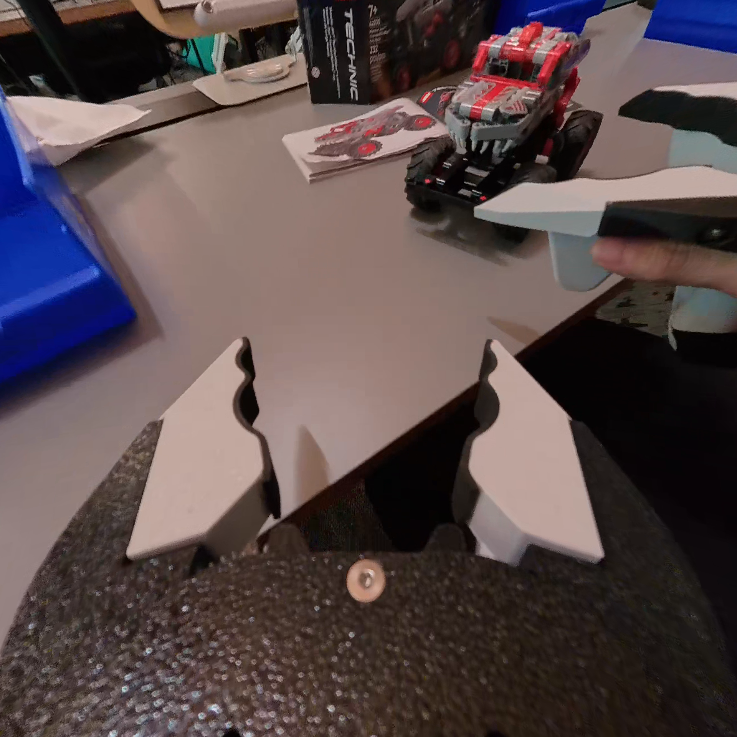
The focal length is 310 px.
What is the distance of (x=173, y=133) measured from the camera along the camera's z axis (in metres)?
0.441

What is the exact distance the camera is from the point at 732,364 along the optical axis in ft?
0.564

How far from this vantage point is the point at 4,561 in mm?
159

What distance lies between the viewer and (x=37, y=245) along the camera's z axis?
308mm

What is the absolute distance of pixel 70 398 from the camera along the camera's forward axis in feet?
0.692

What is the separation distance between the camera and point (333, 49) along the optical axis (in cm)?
41.5

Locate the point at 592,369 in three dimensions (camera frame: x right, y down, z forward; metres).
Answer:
(0.175, 0.000, 0.242)

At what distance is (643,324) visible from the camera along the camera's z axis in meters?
0.720

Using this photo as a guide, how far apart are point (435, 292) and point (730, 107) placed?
17.1 centimetres

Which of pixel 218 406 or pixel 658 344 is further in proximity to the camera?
pixel 658 344

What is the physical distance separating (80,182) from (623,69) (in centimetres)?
78.6

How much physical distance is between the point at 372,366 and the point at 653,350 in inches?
9.16

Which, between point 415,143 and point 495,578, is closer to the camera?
point 495,578

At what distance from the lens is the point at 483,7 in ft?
1.522

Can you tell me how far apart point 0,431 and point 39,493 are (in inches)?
2.50

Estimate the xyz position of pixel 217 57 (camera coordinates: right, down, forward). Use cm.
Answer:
(-24.2, -49.7, 49.3)

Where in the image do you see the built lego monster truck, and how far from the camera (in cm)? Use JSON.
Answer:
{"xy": [506, 119], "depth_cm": 20.5}

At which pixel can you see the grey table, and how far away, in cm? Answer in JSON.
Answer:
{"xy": [279, 259], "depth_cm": 27.8}
